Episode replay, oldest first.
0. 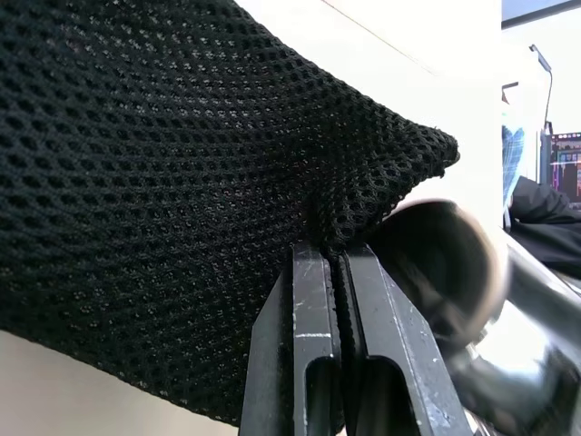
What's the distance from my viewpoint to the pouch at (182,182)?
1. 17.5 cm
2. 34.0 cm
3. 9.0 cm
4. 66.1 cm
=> 3. 9.0 cm
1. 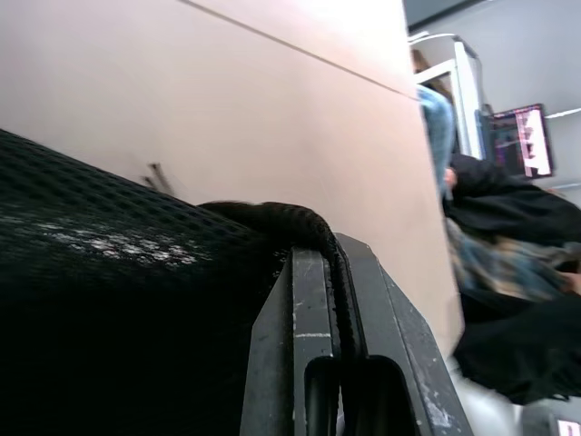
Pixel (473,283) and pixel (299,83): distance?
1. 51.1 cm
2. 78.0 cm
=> 2. 78.0 cm
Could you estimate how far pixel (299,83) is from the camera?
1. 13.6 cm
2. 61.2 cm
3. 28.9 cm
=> 3. 28.9 cm
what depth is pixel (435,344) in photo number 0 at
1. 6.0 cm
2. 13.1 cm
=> 1. 6.0 cm
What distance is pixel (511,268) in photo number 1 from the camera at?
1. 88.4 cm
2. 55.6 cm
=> 1. 88.4 cm
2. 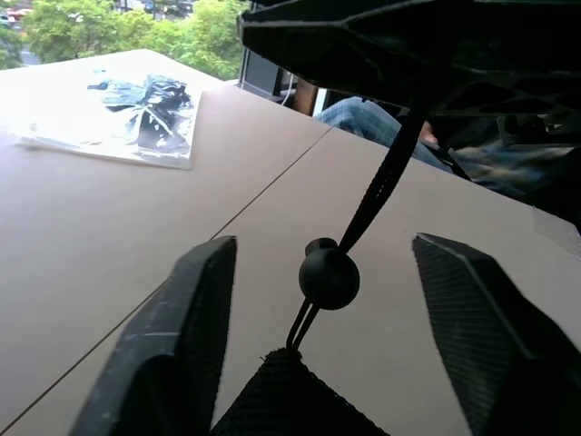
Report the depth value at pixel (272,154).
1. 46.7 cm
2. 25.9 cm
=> 1. 46.7 cm
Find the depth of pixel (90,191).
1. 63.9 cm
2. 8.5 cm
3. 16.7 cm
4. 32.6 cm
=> 4. 32.6 cm
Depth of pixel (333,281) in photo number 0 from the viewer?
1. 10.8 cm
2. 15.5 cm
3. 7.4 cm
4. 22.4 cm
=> 3. 7.4 cm
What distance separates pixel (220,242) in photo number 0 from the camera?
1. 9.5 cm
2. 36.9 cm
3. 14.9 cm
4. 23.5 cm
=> 1. 9.5 cm
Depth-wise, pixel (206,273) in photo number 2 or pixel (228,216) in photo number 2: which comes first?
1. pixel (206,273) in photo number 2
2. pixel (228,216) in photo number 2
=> 1. pixel (206,273) in photo number 2
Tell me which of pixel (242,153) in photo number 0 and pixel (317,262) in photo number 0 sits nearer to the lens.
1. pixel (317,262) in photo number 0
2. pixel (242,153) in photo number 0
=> 1. pixel (317,262) in photo number 0
